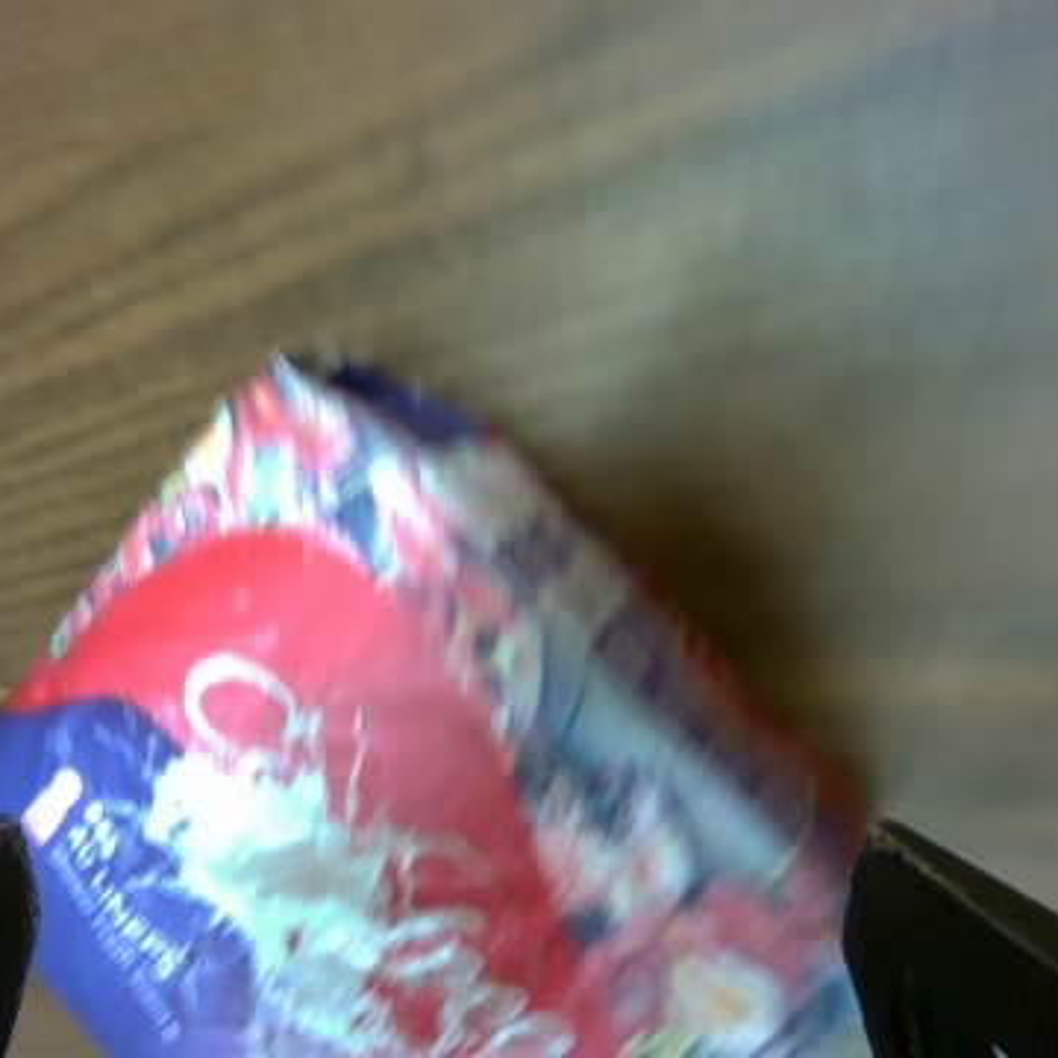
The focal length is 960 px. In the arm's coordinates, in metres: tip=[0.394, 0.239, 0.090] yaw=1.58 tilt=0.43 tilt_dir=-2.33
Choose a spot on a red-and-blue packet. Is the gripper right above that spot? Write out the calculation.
Red-and-blue packet: pixel (427, 821)
Where the gripper would land: (527, 735)
Offset right in the picture ~ -0.014 m
Offset up in the picture ~ -0.014 m
Picture right, in the arm's axes = (cos(yaw), sin(yaw)) = (cos(1.58), sin(1.58)) = (-0.009, 1.000)
Picture up, in the arm's axes = (-sin(yaw), cos(yaw)) = (-1.000, -0.009)
Move = offset right * picture right + offset up * picture up = -0.014 * (-0.009, 1.000) + (-0.014) * (-1.000, -0.009) = (0.014, -0.014) m
Goal = tip + move = (0.394, 0.239) + (0.014, -0.014) = (0.408, 0.225) m
Length of the move = sqrt(0.014**2 + (-0.014)**2) = 0.01980 m
Lined up (within 0.02 m)? 0.01980 < 0.02, so yes
